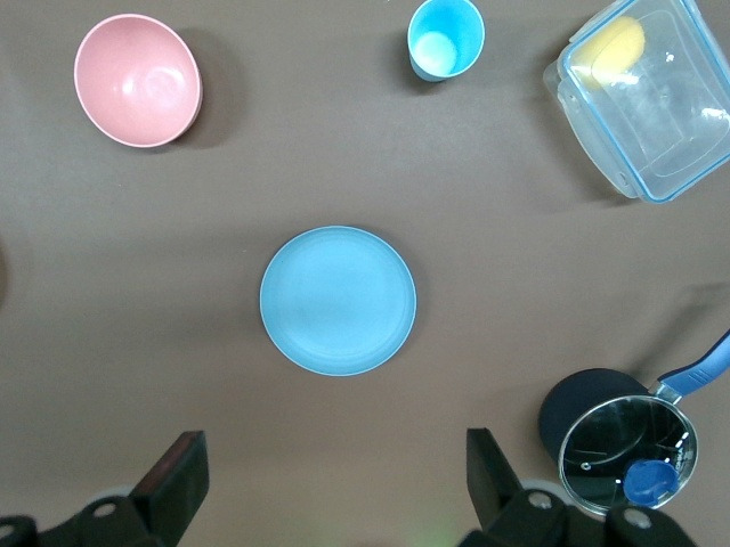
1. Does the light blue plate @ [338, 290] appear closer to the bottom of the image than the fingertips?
no
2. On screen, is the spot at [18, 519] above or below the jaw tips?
below
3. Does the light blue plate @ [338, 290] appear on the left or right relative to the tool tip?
left
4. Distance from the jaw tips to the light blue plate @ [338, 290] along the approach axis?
0.424 m
